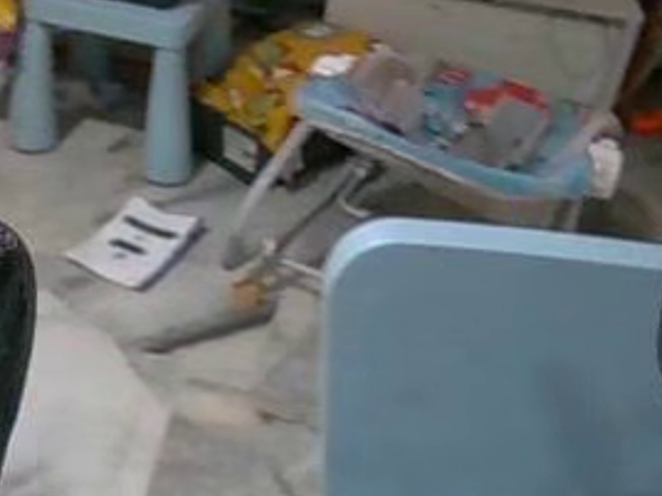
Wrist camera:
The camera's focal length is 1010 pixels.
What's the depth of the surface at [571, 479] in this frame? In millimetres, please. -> About 548 millimeters from the camera.
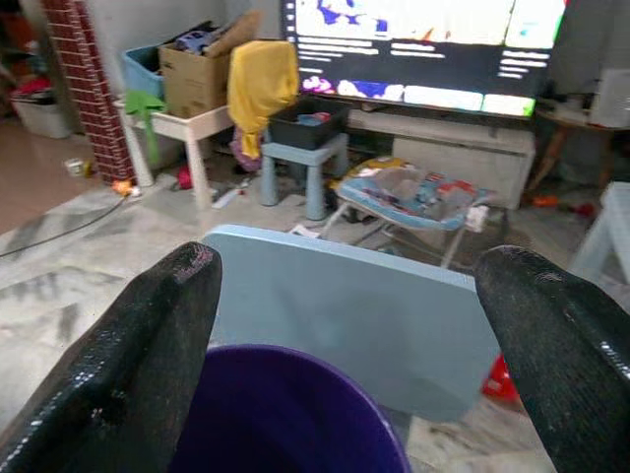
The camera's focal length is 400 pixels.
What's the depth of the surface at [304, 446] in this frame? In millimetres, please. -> About 444 millimeters from the camera.
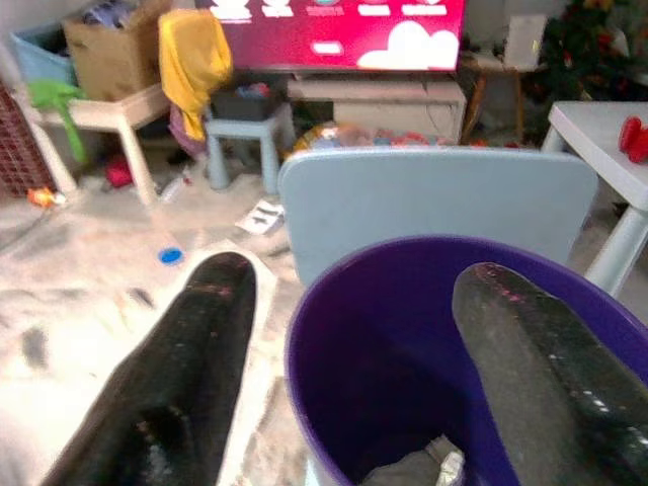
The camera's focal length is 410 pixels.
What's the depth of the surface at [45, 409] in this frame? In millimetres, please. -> About 959 millimeters from the camera.
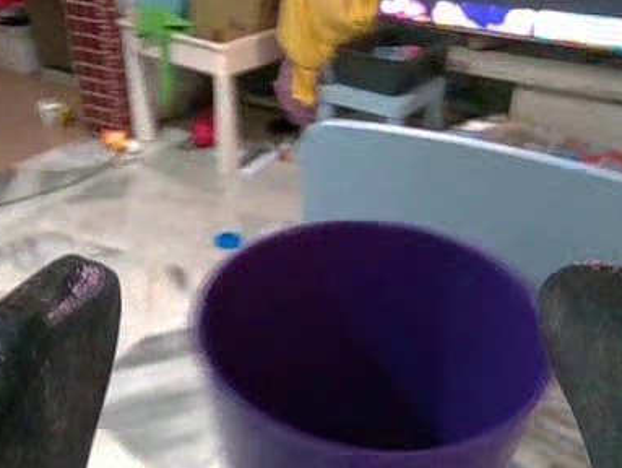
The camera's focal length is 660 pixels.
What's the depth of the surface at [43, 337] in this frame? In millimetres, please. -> About 72 millimeters from the camera.
